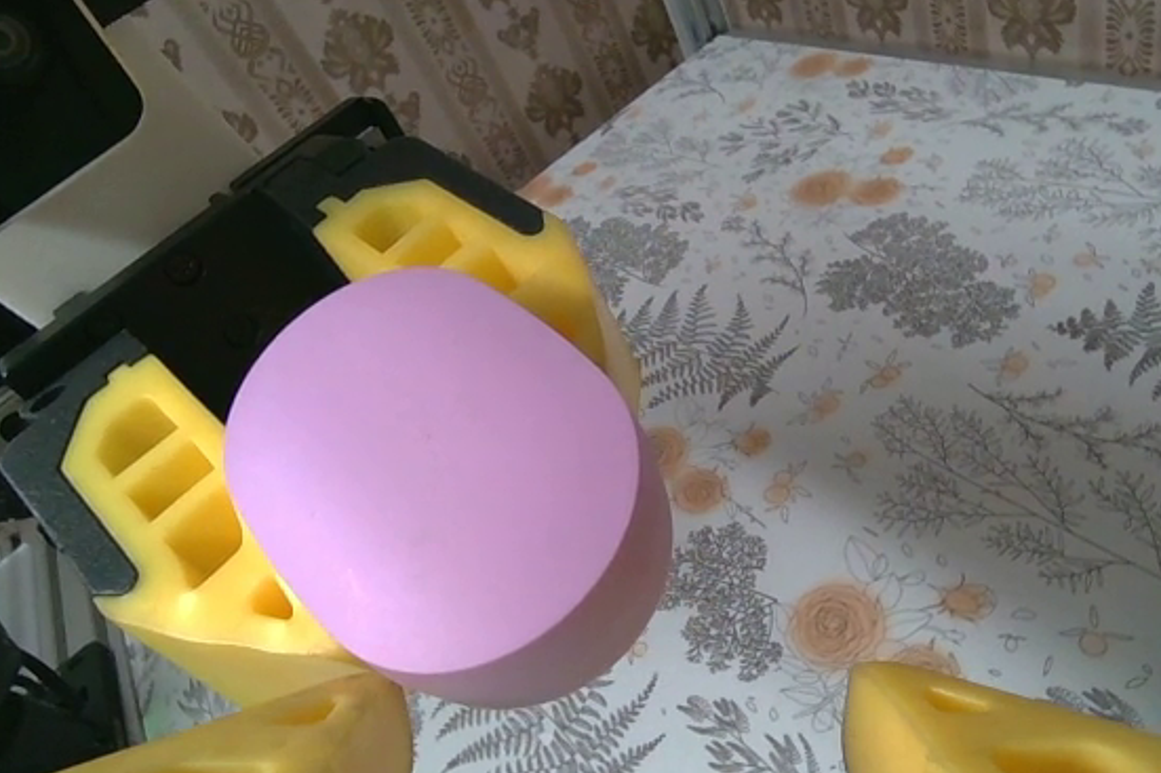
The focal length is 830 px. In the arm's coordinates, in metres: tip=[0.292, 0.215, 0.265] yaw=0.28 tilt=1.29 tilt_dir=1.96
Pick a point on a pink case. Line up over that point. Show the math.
Pink case: at (447, 481)
Spot straight below the gripper: (629, 704)
Error right in the image: about -0.008 m
Error up in the image: about 0.012 m
Image right, in the arm's axes = (cos(yaw), sin(yaw)) = (cos(0.28), sin(0.28)) = (0.961, 0.276)
Image up, in the arm's axes = (-sin(yaw), cos(yaw)) = (-0.276, 0.961)
Move = error right * image right + error up * image up = -0.008 * (0.961, 0.276) + 0.012 * (-0.276, 0.961) = (-0.011, 0.009) m
New position = tip + move = (0.292, 0.215) + (-0.011, 0.009) = (0.281, 0.224) m
Distance to move = sqrt((-0.011)^2 + 0.009^2) = 0.014 m
Already lined up (within 0.02 m)? 0.014 < 0.02, so yes
